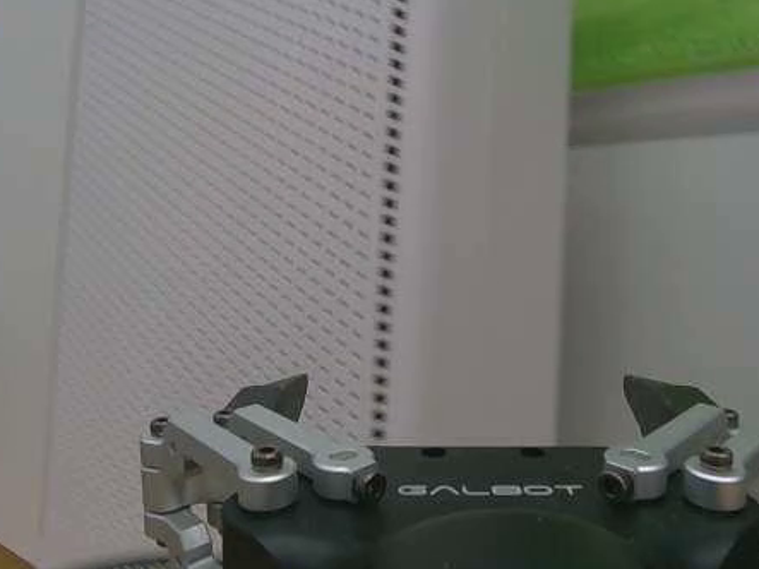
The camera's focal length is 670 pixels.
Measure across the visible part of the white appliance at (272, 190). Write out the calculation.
True span: about 59.8 cm
Edge pixels: (69, 183), (562, 201)
Apparent span = sqrt((562 - 69)^2 + (201 - 183)^2) = 493 px
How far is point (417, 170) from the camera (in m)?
0.533
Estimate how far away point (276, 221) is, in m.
0.600
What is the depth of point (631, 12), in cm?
96.7
